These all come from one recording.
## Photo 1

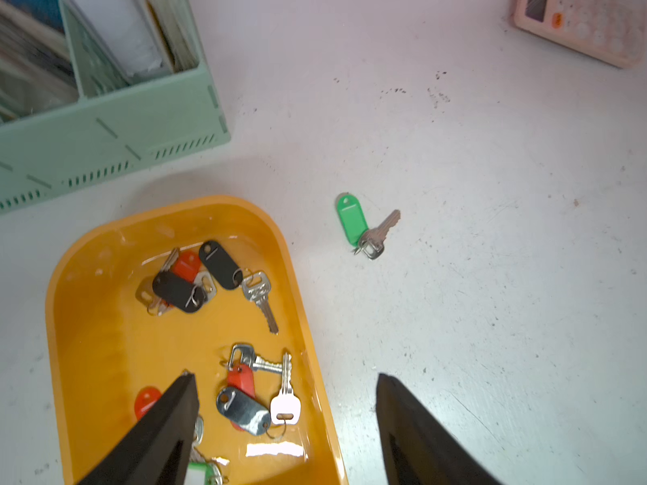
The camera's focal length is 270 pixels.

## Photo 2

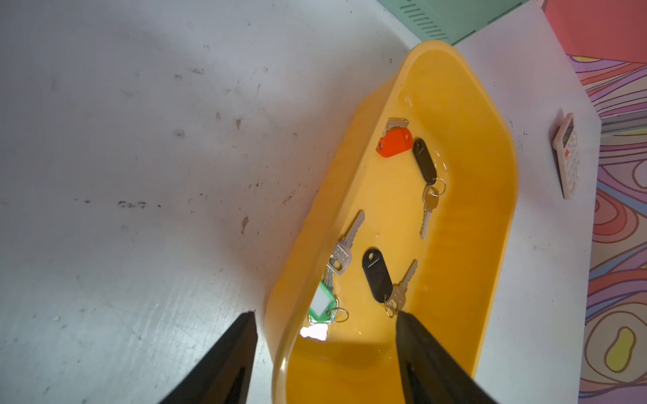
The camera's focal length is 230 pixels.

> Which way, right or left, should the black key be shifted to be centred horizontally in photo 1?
right
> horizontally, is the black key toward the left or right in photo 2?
right
